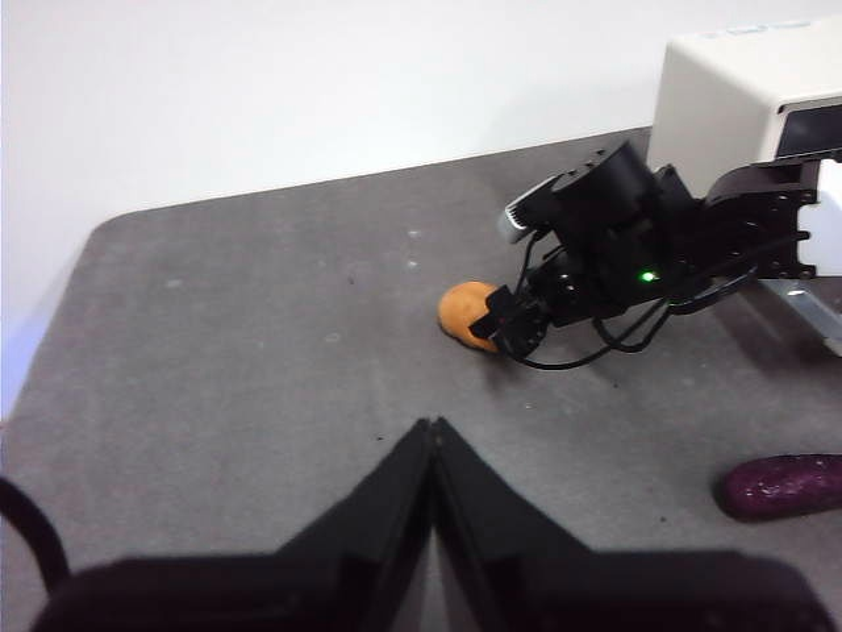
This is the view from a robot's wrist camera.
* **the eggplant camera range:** 41.2 cm
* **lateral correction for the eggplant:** right: 24.3 cm
